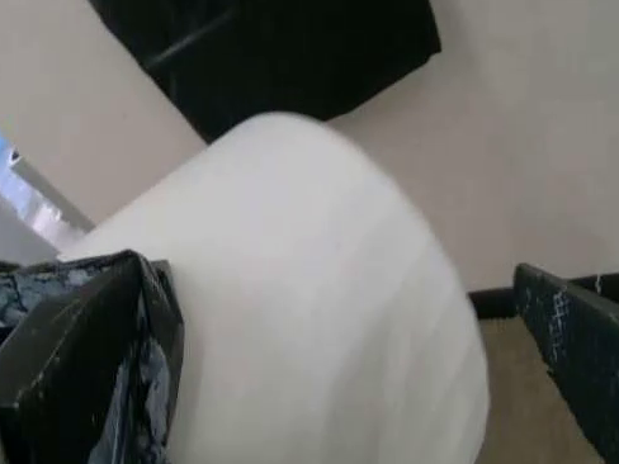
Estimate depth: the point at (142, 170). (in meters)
0.653 meters
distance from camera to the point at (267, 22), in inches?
15.2 inches
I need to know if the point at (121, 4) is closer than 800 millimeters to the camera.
Yes
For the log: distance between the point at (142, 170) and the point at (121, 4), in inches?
10.3 inches
